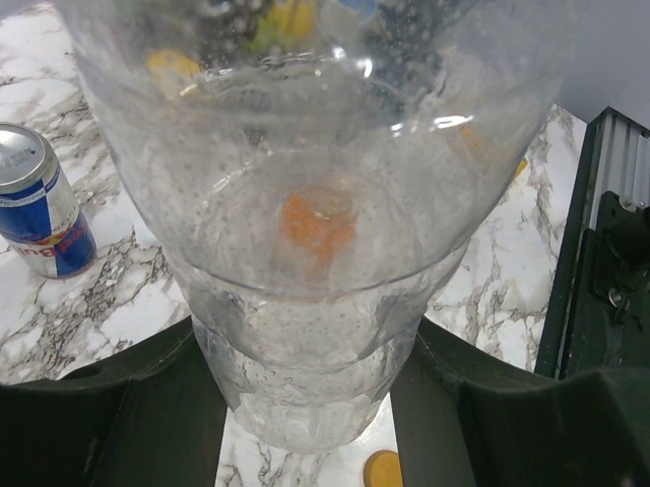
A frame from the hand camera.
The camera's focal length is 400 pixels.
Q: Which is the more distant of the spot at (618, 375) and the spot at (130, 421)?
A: the spot at (130, 421)
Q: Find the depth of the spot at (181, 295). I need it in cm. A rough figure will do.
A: 36 centimeters
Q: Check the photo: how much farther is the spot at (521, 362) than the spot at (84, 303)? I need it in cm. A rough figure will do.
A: 9 centimeters
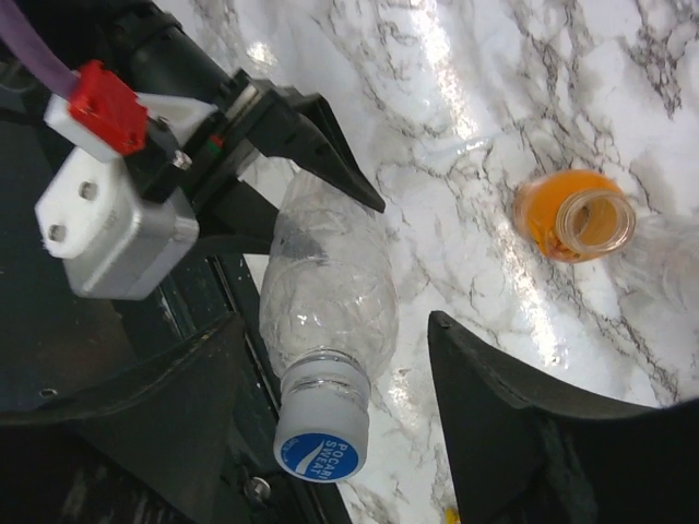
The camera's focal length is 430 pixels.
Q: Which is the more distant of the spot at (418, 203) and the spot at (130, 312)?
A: the spot at (130, 312)
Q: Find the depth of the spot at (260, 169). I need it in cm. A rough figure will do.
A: 40 centimeters
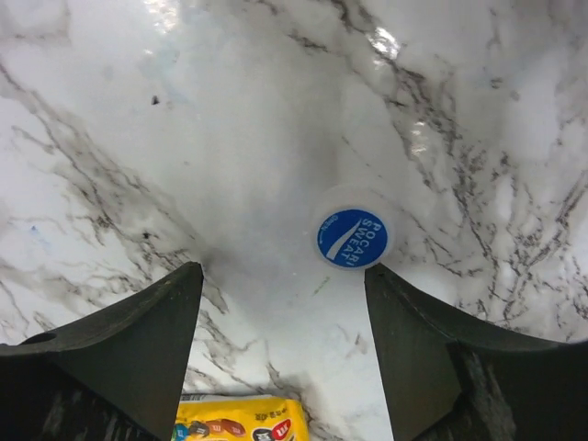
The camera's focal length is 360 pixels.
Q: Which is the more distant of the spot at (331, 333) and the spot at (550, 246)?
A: the spot at (331, 333)
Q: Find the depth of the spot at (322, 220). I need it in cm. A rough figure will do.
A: 14 centimeters
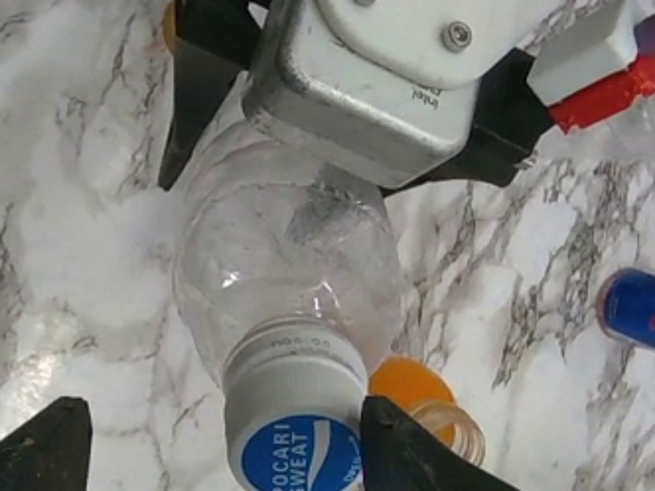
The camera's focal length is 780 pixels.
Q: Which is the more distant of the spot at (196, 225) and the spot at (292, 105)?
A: the spot at (196, 225)
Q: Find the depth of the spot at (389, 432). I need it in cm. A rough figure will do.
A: 12 centimeters
